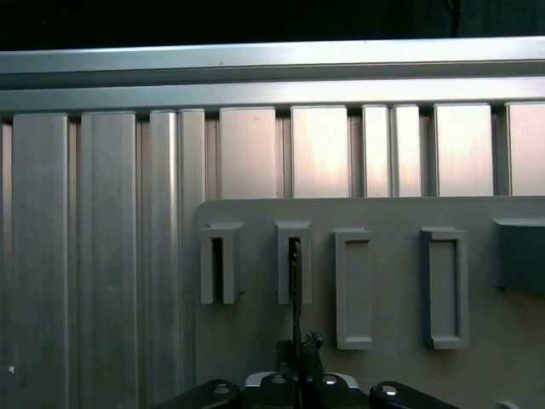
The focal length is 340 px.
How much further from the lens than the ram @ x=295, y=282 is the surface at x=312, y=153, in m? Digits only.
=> 0.028
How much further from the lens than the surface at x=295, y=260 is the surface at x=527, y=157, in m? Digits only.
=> 0.026
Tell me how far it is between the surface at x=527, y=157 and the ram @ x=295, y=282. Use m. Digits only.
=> 0.148
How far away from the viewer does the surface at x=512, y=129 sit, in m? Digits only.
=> 0.186
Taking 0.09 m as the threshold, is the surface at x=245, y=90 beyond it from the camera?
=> yes
